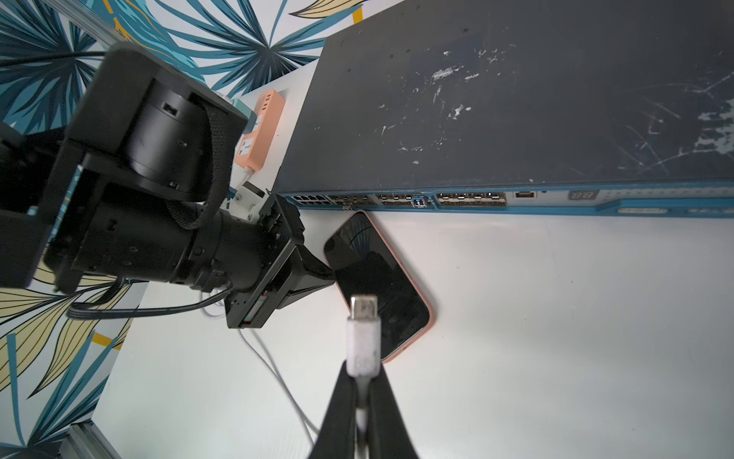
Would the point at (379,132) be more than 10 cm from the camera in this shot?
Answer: Yes
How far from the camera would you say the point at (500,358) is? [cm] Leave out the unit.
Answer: 20.2
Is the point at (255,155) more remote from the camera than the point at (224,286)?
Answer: Yes
